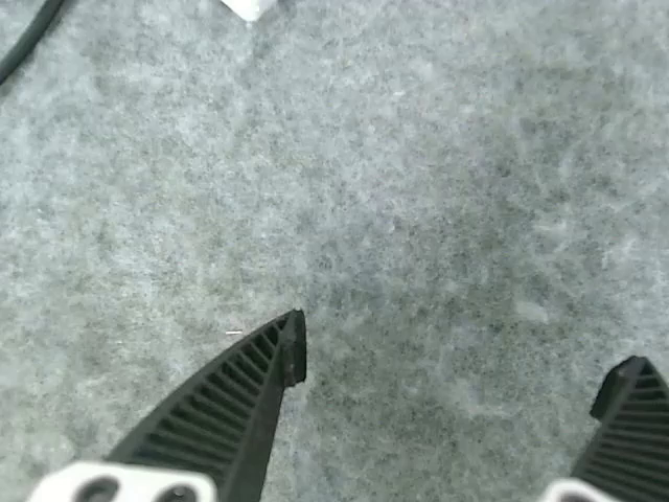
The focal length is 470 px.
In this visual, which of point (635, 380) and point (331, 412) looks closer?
point (635, 380)

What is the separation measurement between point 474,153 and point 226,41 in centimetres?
8.4

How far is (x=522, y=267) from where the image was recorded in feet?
0.461

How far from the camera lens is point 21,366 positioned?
0.137 metres

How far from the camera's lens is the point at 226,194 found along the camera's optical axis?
14.3 cm

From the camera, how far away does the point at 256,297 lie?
13.9cm

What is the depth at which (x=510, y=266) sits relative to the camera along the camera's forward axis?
14.1 cm

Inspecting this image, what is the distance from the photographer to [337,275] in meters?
0.140

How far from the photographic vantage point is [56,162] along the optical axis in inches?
5.65

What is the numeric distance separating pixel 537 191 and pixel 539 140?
16 mm

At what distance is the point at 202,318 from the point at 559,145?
120 mm

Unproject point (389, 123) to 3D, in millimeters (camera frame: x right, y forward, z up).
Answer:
(14, 145, 39)

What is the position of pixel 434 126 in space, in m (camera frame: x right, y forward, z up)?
(0.028, 0.145, 0.039)

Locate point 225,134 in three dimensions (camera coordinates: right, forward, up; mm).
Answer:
(-37, 145, 36)

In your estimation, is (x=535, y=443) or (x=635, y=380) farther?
(x=535, y=443)

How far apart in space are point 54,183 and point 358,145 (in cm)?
9.2

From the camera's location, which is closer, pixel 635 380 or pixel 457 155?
pixel 635 380

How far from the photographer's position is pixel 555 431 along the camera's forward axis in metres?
0.136

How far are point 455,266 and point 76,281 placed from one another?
0.112 meters

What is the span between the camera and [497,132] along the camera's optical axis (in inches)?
5.71

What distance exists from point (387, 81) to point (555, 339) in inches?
3.65
